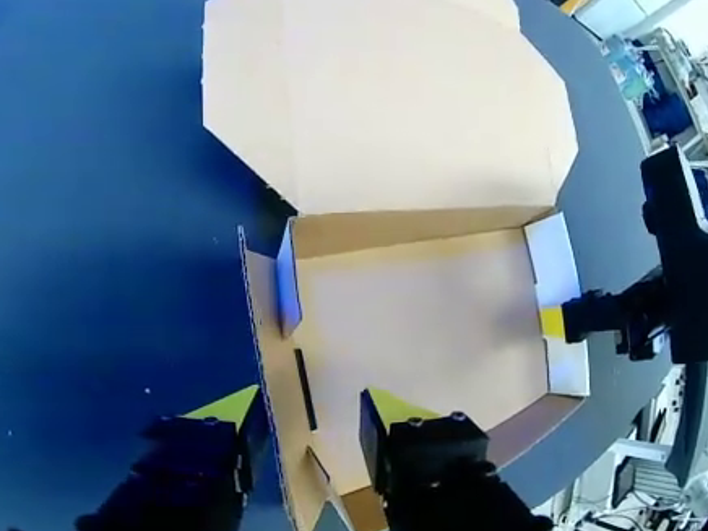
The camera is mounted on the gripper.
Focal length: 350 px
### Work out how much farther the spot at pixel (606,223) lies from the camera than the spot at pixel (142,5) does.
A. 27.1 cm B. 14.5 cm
B

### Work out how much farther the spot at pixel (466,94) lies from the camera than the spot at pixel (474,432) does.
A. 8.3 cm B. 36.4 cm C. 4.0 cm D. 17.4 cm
A

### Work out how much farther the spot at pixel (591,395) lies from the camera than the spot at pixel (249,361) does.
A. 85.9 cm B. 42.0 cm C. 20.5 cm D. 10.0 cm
D

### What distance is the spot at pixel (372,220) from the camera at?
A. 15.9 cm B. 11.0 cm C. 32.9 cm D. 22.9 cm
A

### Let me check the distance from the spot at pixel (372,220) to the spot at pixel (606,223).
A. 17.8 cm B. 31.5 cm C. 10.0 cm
B

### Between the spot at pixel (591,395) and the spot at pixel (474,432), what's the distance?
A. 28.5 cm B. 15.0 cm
A

